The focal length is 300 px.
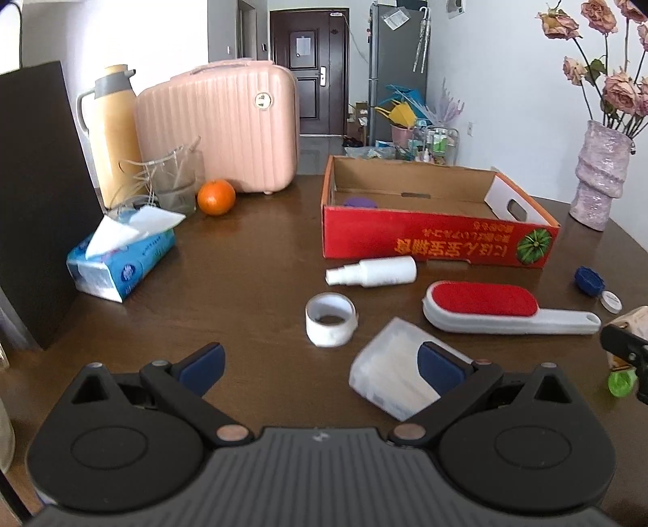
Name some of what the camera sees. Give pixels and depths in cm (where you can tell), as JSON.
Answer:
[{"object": "black bag", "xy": [37, 203]}, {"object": "red cardboard box", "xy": [438, 239], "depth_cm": 34.2}, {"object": "tape roll", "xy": [331, 319]}, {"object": "glass", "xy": [174, 178]}, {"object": "blue cap", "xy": [589, 281]}, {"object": "thermos", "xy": [114, 134], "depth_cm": 45.3}]

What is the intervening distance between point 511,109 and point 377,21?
6.207 feet

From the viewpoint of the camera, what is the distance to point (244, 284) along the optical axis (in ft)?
1.090

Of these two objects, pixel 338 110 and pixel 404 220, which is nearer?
pixel 404 220

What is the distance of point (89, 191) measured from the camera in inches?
13.84

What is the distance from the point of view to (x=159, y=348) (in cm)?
25.3

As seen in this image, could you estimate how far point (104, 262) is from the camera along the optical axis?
0.275 m

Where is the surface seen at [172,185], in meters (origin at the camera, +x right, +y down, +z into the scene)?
(-0.254, -0.143, 0.455)

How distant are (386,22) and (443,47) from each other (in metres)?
0.679

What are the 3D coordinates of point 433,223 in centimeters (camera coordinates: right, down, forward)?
(12.7, -5.3, 32.8)

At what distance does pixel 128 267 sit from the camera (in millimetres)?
300

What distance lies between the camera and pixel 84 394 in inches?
2.52

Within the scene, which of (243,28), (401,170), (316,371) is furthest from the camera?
(243,28)

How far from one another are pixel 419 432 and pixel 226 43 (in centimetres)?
336.8

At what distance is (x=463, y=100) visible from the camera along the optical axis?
1.642 meters

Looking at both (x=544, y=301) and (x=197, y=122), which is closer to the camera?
(x=544, y=301)

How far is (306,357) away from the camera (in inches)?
9.94

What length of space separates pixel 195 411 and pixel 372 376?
0.153m
